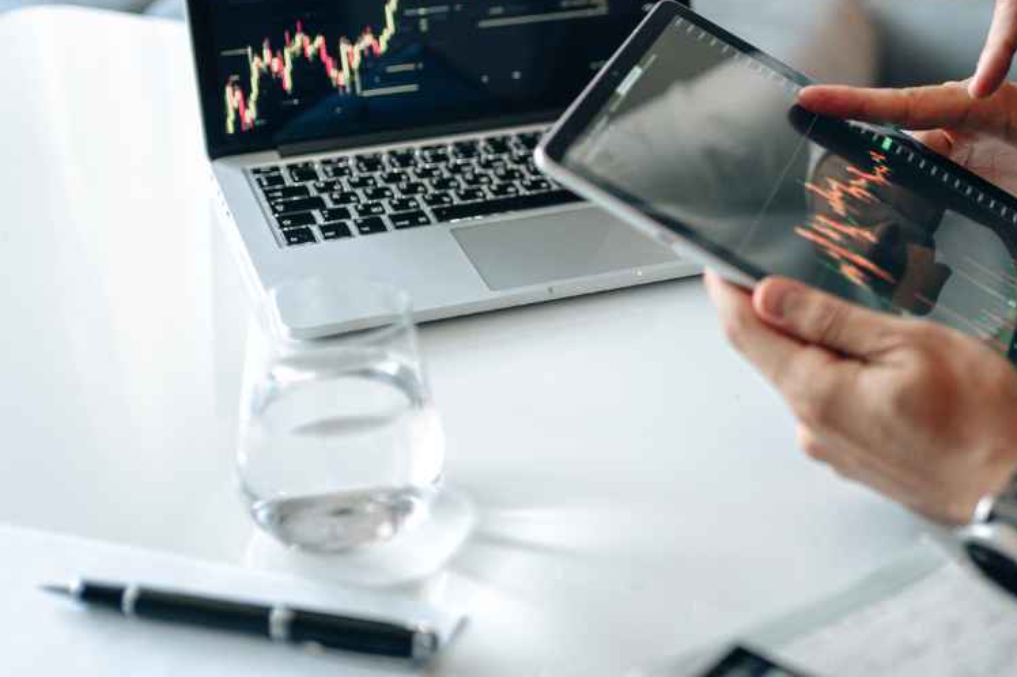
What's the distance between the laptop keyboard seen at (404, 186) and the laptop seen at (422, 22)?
About 0.11 metres.

